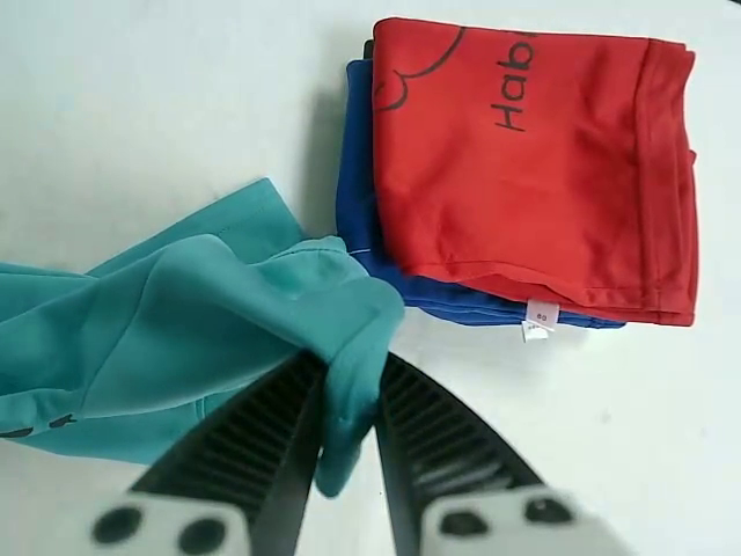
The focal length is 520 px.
viewer distance to the red shirt at (533, 163) ... 25.7 centimeters
width of the red shirt at (533, 163) in scene ... 15.4 centimeters
